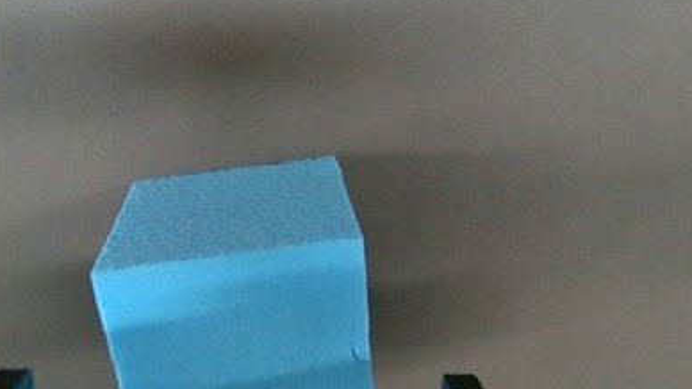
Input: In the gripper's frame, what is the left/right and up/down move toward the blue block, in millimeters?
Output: left 2 / up 31
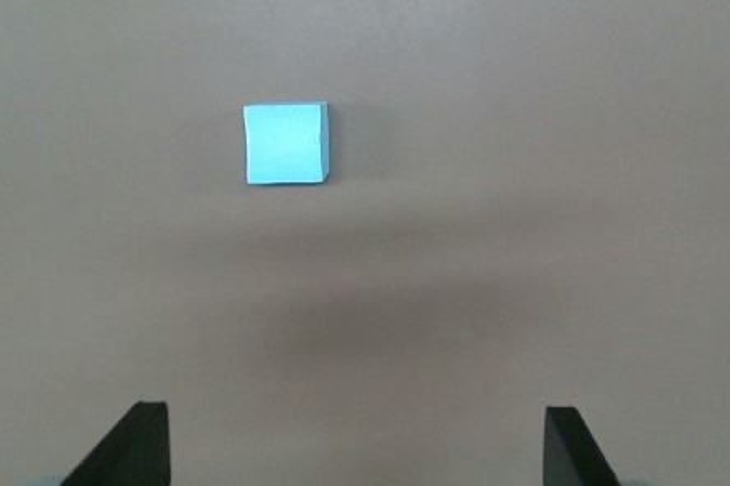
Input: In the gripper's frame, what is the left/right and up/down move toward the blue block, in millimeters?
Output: left 78 / up 67
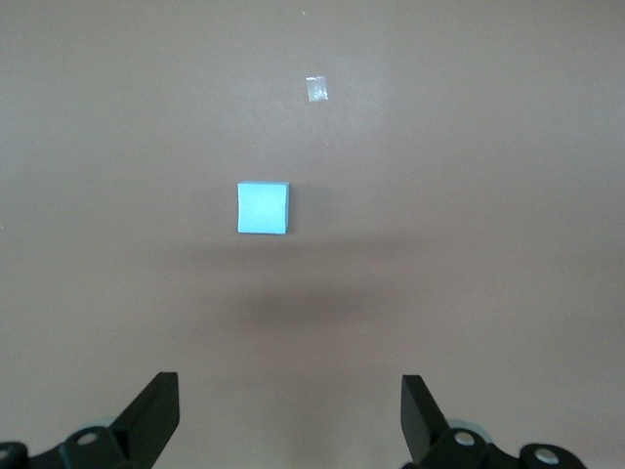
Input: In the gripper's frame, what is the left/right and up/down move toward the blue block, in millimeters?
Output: left 54 / up 82
